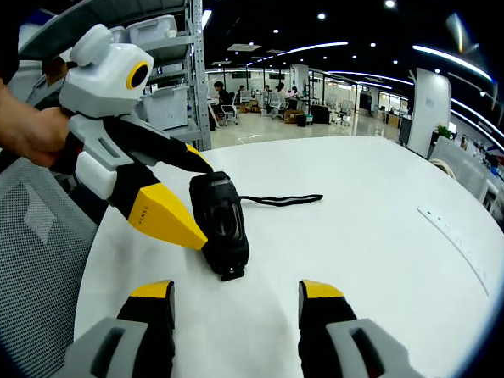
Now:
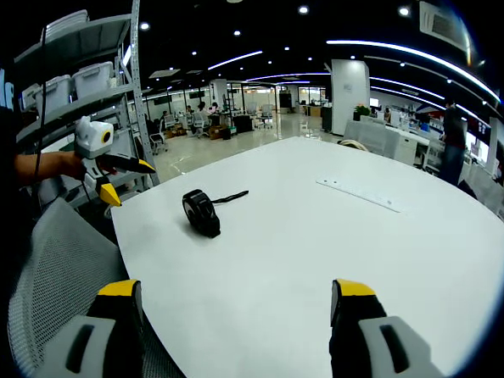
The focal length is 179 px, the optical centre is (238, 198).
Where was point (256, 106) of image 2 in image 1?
[336, 100]
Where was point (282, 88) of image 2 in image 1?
[363, 88]
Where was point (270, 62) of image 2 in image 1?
[354, 56]
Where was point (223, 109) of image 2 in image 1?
[302, 95]
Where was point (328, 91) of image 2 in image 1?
[411, 102]
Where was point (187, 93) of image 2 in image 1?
[266, 73]
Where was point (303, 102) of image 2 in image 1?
[382, 108]
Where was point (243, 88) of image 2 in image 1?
[324, 79]
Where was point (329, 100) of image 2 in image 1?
[409, 112]
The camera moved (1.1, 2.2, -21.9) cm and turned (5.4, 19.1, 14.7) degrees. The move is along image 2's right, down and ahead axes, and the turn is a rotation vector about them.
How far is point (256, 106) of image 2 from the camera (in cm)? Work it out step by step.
Match in image 1: (336, 100)
Lens distortion: too large to triangulate
Depth by eye ~ 554.2 cm
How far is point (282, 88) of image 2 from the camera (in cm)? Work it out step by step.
Match in image 1: (363, 88)
Lens distortion: too large to triangulate
Depth by eye ~ 553.4 cm
